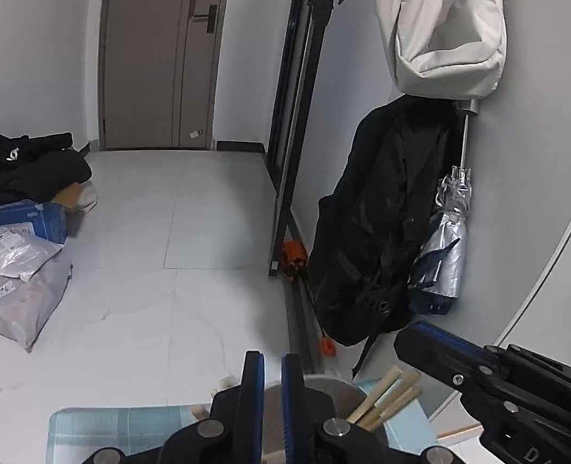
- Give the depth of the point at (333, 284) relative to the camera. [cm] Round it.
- 56 cm
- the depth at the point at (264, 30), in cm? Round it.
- 202 cm
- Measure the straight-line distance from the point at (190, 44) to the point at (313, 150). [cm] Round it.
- 148 cm
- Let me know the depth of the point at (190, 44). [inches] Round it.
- 78 in
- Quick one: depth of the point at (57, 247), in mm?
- 991 mm
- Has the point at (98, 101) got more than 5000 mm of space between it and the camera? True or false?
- false
